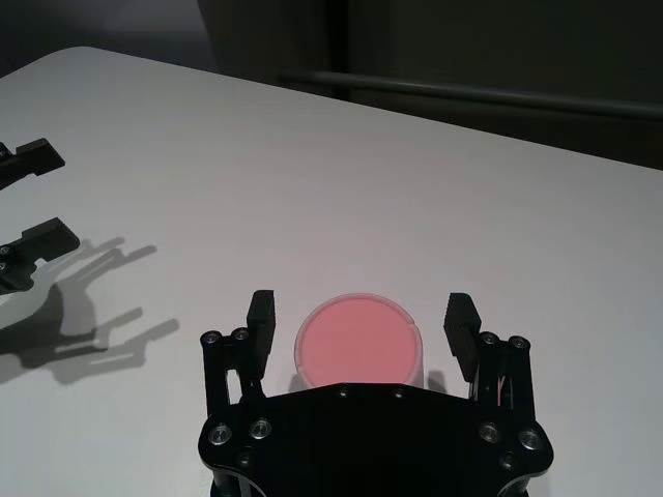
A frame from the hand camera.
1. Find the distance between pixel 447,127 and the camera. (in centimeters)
39.2 cm
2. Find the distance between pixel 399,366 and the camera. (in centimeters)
15.9 cm
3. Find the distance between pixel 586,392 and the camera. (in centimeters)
22.5 cm
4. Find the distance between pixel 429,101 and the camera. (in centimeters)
83.7 cm
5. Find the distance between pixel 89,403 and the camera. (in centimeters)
24.9 cm
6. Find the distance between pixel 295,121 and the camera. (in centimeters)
42.3 cm
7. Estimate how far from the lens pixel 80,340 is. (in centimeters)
27.9 cm
